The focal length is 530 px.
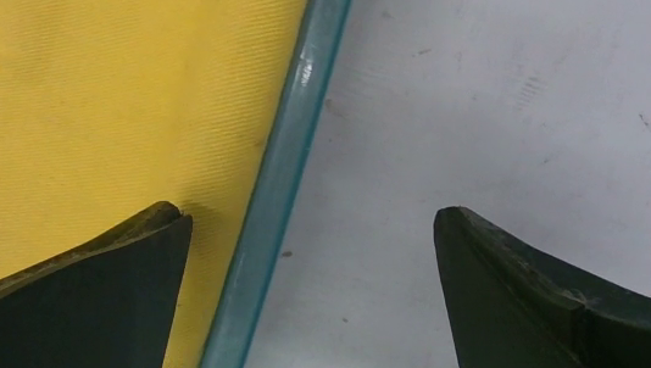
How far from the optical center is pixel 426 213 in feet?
0.823

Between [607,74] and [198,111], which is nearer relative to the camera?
[198,111]

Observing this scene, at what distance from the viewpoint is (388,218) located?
25.2cm

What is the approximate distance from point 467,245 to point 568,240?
146 millimetres

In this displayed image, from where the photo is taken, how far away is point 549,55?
238 millimetres

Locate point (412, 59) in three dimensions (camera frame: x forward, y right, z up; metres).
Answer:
(0.241, 0.040, 0.058)

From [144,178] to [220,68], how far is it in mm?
58

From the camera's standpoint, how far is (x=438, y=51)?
0.240m

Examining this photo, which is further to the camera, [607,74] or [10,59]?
[607,74]

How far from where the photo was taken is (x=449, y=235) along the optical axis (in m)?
0.147

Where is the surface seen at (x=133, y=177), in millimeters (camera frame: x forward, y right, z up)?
(188, -68, 3)

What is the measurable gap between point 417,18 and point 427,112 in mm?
43

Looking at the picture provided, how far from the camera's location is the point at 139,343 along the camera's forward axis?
12.0cm

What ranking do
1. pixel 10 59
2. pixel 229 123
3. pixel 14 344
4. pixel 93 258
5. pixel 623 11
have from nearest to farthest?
pixel 14 344, pixel 93 258, pixel 229 123, pixel 10 59, pixel 623 11

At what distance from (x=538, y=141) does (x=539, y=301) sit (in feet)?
0.570

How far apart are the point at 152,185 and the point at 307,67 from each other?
0.231 ft

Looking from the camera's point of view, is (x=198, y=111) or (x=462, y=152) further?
(x=462, y=152)

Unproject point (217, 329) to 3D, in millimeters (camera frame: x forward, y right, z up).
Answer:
(163, -33, -44)

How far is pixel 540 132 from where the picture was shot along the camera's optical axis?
243 mm

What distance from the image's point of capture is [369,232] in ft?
0.831

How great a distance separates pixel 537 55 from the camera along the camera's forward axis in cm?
23.8

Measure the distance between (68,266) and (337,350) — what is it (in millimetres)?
188

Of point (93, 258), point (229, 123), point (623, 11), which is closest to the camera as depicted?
point (93, 258)
